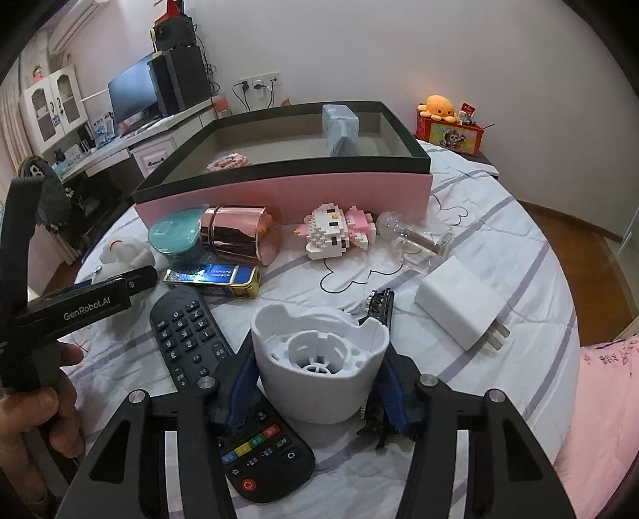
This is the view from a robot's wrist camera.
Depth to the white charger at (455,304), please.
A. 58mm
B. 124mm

B

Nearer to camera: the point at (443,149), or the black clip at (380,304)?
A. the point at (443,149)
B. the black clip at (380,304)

B

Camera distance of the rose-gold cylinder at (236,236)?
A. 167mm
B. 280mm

A

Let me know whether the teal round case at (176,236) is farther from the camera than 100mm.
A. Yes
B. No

A

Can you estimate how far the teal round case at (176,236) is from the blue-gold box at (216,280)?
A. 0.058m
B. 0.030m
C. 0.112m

A

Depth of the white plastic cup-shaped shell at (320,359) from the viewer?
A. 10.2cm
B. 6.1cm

A

